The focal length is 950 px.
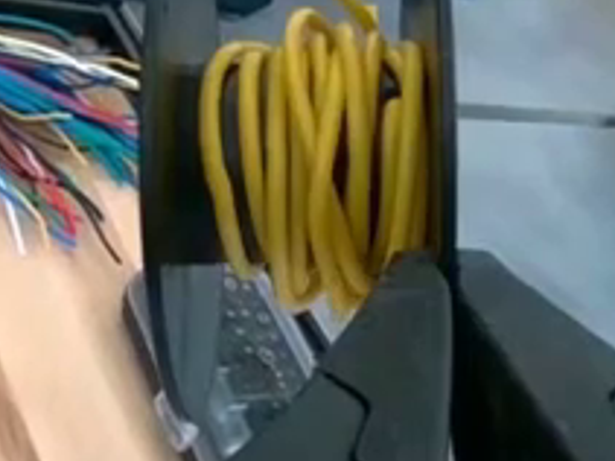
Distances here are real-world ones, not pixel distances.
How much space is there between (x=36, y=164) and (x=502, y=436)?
44.5 cm

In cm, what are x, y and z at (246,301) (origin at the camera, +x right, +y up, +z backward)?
(-2.9, -3.3, -46.2)

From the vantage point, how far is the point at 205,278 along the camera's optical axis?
0.448 ft

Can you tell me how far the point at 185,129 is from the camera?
0.414ft

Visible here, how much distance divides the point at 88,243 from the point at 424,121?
38.7 centimetres

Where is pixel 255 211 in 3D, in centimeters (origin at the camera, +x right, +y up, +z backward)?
(-0.7, 0.3, -12.2)

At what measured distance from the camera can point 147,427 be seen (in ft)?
1.393

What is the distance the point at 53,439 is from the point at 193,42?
0.299 m

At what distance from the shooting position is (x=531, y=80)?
3.262 m

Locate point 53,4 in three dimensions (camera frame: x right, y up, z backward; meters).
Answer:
(-0.154, 0.138, -0.569)

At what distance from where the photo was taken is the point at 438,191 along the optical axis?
0.358ft

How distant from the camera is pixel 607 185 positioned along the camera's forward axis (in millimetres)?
2982

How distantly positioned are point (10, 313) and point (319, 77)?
341 mm

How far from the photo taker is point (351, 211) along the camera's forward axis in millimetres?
117

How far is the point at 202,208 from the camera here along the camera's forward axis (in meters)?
0.127

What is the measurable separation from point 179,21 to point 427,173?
0.042m

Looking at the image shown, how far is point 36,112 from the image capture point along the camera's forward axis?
1.675 feet
